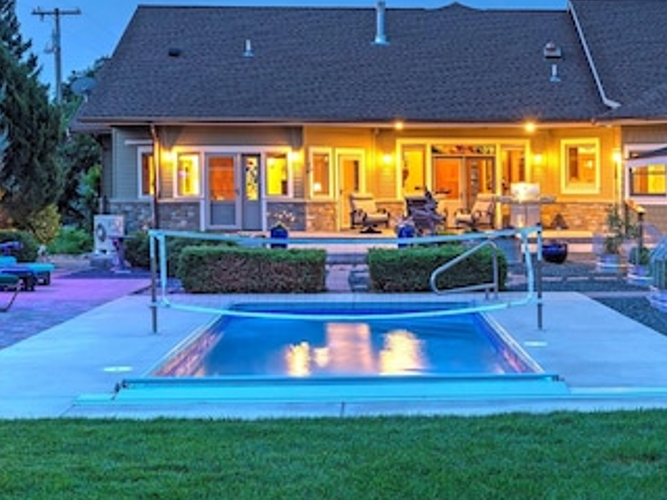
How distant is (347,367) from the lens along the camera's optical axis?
9.31m

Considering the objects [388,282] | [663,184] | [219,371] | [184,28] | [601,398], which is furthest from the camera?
[184,28]

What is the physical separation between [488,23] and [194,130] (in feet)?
29.0

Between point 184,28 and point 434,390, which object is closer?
point 434,390

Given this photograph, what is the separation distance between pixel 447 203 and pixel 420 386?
56.0 ft

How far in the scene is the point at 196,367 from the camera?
9.28m

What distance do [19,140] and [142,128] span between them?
113 inches

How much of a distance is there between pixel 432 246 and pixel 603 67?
1040 cm

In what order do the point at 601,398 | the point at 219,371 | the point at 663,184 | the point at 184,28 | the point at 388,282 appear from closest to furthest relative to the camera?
1. the point at 601,398
2. the point at 219,371
3. the point at 388,282
4. the point at 663,184
5. the point at 184,28

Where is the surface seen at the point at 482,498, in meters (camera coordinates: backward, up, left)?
(-4.51, -1.14, -0.69)

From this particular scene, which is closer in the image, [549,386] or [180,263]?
[549,386]

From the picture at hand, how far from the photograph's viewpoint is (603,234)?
20.7m

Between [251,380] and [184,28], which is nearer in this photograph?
[251,380]

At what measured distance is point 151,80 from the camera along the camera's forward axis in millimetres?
23299

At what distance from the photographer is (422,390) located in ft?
23.0

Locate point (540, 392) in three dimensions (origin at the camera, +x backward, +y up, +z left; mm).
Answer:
(-6882, -1012, -1474)

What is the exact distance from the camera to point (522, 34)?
83.4ft

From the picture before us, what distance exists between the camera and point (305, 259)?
548 inches

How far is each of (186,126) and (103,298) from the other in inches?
352

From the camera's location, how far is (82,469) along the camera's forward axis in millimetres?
5148

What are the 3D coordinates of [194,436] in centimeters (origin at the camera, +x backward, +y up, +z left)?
(-582, -108, 80)

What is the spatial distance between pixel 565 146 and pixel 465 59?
3.59m

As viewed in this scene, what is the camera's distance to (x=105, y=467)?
5.17m
